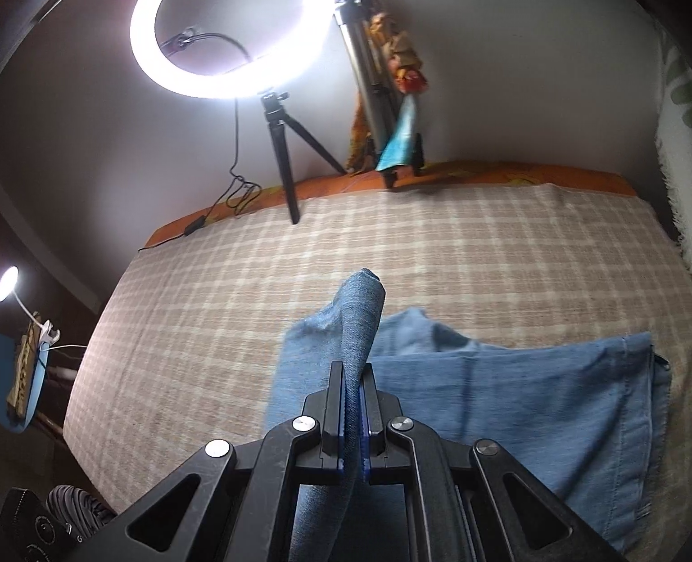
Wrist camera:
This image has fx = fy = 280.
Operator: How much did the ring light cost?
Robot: The photo doesn't show what the ring light cost, so I can't tell.
Operator: Which is closer to where the photo was taken from, the bed cover at (479, 254) or the black tripod at (281, 142)? Use a full sentence.
Robot: Comparing the bed cover at (479, 254) with the black tripod at (281, 142), the nearer to the camera is the bed cover.
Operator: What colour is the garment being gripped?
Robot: Blue
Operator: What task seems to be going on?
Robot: Folding a piece of clothing
Operator: What is the true 3D distance from the bed cover at (479, 254) to the surface at (406, 446), in meters? Use a full sentence.
Robot: Measured point to point, the bed cover at (479, 254) and the surface at (406, 446) are 0.275 m apart.
Operator: Range to the surface at (406, 446), in meters? Use a full sentence.
Robot: The z-distance from the camera to the surface at (406, 446) is 0.066 m.
Operator: How far off is the pants at (546, 398) from whoever took this picture, in meters? Use a full sentence.
Robot: The distance from the camera to the pants at (546, 398) is 0.147 m.
